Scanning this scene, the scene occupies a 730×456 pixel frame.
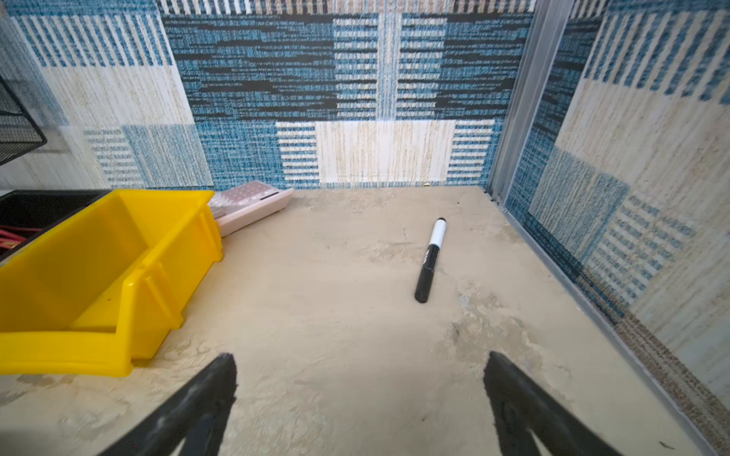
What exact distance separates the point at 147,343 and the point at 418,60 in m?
0.480

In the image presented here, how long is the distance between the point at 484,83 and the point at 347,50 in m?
0.233

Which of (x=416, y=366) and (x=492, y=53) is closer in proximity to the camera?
(x=416, y=366)

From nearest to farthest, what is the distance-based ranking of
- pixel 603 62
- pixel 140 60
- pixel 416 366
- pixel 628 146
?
pixel 416 366 < pixel 628 146 < pixel 603 62 < pixel 140 60

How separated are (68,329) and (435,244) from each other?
0.393 metres

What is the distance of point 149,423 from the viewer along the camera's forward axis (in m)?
0.063

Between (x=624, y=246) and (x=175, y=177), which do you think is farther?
(x=175, y=177)

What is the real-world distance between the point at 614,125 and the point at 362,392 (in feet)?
1.258

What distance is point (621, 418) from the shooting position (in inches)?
7.72

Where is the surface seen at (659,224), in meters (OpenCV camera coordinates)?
(0.297, 0.000, 0.255)

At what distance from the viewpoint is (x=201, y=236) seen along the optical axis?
11.31 inches

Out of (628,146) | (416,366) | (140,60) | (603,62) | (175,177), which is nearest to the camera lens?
(416,366)

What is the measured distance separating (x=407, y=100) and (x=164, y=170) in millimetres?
472

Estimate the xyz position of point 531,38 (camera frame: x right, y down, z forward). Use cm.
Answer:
(26.1, -26.7, 39.3)

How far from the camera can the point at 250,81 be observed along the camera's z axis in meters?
0.425

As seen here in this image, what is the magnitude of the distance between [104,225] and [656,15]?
0.607 m

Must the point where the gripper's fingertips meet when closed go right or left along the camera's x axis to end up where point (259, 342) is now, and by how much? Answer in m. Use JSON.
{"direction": "left", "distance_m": 0.095}

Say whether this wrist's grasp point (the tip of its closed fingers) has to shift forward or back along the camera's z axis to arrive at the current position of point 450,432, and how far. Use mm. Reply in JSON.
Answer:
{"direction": "forward", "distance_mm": 94}

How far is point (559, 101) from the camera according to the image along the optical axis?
37.4 centimetres

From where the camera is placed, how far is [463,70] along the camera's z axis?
1.384 feet

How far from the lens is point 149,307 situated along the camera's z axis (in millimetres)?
213

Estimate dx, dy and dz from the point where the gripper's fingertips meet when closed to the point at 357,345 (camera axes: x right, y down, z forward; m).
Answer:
(-0.002, 0.056, 0.148)

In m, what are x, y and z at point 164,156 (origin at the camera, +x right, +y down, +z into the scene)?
(-0.369, -0.120, 0.482)

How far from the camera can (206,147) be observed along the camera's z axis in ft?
1.563

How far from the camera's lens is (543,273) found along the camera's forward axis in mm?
313

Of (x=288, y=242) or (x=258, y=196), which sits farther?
(x=258, y=196)

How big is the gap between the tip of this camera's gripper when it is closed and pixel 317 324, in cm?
17.5
